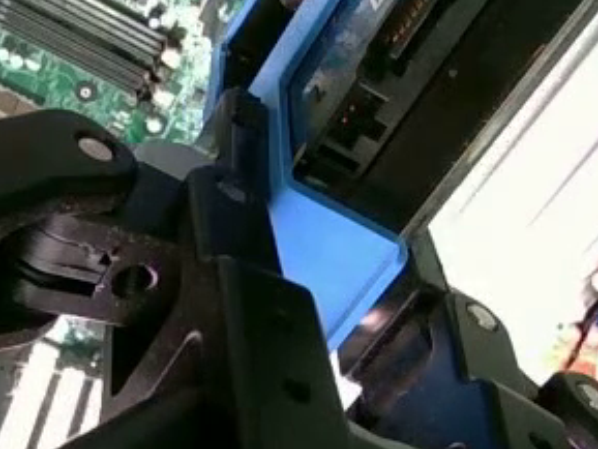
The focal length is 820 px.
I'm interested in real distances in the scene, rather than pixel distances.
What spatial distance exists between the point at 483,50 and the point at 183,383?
2.83 inches

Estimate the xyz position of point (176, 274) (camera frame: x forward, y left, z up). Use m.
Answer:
(0.111, 0.017, -0.007)

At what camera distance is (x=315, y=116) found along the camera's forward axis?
0.472ft

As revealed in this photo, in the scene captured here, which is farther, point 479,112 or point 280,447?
point 479,112

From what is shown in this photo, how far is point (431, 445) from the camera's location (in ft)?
0.359

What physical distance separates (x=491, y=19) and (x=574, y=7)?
0.47 inches

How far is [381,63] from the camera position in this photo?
13.4cm

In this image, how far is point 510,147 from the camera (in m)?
0.462

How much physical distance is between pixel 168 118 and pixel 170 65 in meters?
0.036

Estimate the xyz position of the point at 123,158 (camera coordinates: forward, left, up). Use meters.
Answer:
(0.109, 0.024, 0.009)

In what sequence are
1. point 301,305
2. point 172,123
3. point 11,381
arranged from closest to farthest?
point 301,305 < point 172,123 < point 11,381

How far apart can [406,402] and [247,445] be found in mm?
53

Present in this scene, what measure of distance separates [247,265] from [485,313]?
0.160ft

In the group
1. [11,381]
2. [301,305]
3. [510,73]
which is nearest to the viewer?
[301,305]

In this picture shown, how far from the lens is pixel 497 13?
0.417 feet

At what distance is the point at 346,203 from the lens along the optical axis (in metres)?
0.141

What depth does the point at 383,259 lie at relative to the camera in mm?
137

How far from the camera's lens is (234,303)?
0.090 metres

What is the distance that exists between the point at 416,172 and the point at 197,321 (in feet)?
0.187

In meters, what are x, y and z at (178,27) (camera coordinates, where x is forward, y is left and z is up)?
(0.399, 0.059, 0.096)

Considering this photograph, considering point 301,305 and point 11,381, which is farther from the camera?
point 11,381

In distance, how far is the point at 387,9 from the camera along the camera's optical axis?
132 millimetres

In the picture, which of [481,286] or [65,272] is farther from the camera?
[481,286]
